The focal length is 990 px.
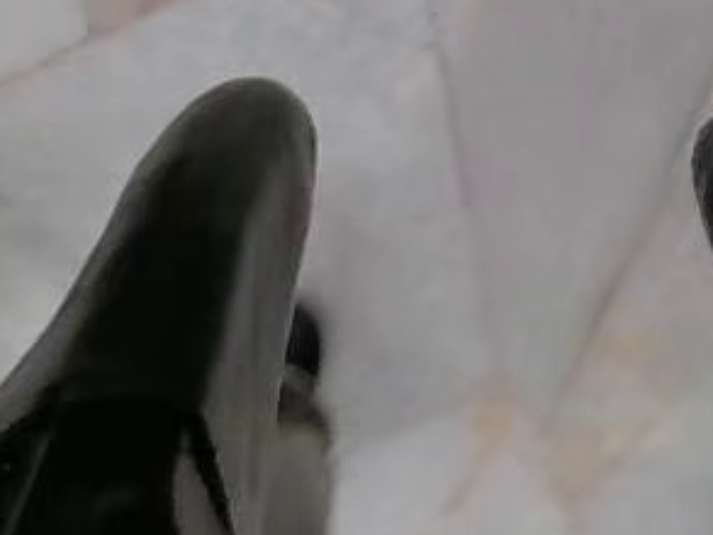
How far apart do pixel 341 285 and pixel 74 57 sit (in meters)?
0.231

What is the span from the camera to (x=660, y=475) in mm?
682

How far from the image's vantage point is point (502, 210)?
658 millimetres

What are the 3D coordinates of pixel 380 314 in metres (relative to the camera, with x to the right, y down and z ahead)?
(0.016, 0.030, 0.665)

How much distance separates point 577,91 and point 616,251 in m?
0.110

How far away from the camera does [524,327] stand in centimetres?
66.8

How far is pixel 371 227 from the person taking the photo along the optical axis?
25.90 inches

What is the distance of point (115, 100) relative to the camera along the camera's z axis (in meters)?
0.643

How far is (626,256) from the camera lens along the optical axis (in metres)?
0.664

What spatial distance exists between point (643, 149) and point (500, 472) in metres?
0.236

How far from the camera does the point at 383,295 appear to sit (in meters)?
0.663

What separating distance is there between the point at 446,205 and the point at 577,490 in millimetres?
211

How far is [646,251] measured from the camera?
664 mm

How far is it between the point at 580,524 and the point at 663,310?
0.154 meters

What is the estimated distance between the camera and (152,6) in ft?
2.090

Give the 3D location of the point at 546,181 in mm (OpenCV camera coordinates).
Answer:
(126, -58, 657)

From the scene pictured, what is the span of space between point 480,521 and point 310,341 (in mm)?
167

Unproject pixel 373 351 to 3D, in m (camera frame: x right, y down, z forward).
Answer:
(0.011, 0.054, 0.668)
